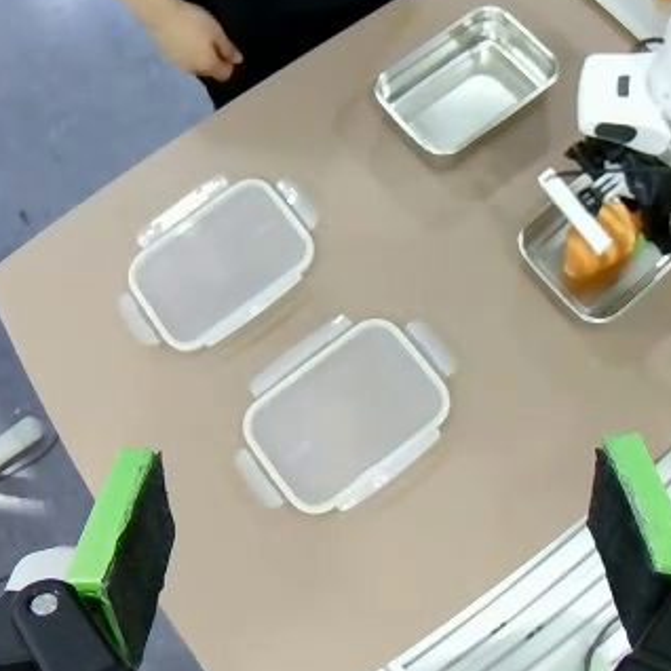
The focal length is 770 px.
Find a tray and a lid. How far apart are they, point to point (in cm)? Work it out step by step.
Tray: at (488, 68), depth ~ 87.4 cm
Lid: at (228, 250), depth ~ 80.3 cm
Gap across the image ~ 35.7 cm
Depth gap = 87.4 - 80.3 = 7.1 cm
Total distance = sqrt(gap across the image**2 + depth gap**2) = sqrt(35.7**2 + 7.1**2) = 36.4 cm
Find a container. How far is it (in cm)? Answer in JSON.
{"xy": [543, 237], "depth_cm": 79.0}
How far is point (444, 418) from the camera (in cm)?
73.1
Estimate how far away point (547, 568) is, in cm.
78.7
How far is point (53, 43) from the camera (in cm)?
204.2
